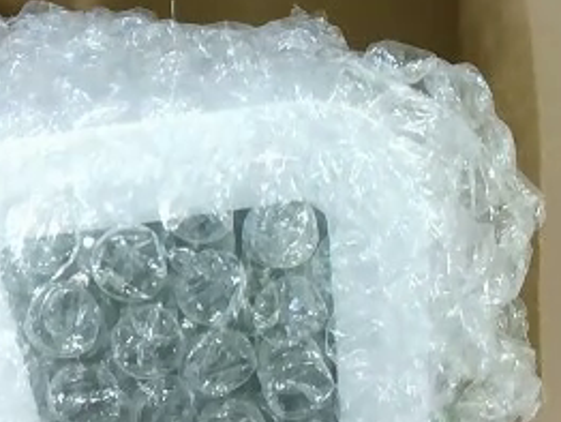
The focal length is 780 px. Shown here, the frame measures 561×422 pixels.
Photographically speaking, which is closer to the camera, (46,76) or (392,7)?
(46,76)

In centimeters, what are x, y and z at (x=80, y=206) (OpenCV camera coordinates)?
(-2.1, 0.0, 8.2)

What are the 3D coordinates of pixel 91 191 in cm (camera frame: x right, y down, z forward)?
(-2.0, -0.2, 8.2)

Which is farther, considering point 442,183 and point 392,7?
point 392,7

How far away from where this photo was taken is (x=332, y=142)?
0.08m

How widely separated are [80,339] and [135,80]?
3.1 centimetres

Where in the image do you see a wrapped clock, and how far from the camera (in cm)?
(163, 363), 9.0 cm

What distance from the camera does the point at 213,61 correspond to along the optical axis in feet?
0.29

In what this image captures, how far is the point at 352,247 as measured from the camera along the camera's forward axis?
87 mm

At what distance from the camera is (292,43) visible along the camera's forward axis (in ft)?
0.31

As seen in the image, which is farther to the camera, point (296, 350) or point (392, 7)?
point (392, 7)

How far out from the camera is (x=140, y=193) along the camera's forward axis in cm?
8.2

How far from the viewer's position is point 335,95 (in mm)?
84

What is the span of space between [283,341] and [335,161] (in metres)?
0.02

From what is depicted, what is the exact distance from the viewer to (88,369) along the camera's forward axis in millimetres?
89

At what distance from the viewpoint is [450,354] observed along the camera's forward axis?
97 mm
